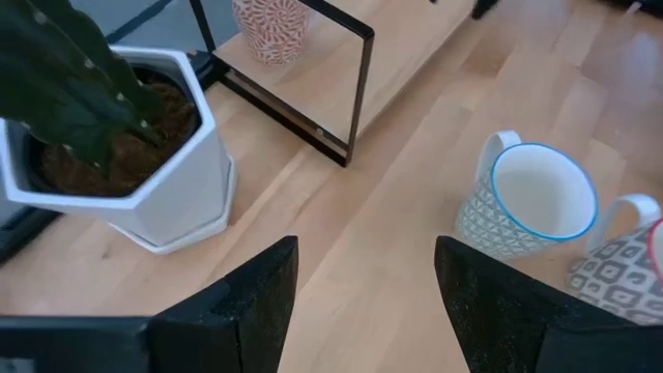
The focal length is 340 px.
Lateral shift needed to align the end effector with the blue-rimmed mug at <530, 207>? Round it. 7in right.
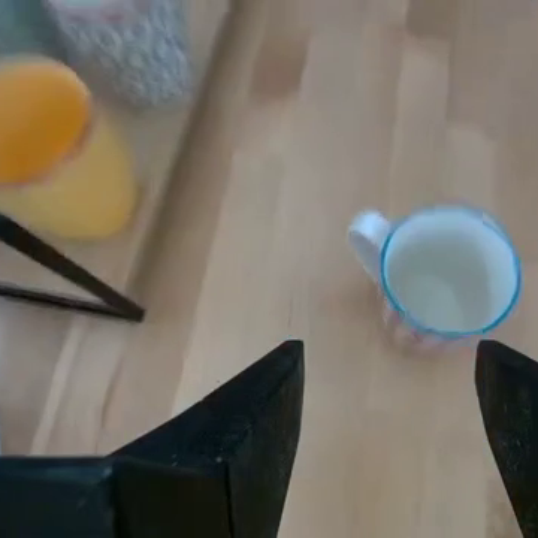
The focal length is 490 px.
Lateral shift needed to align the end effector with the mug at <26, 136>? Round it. 8in left.
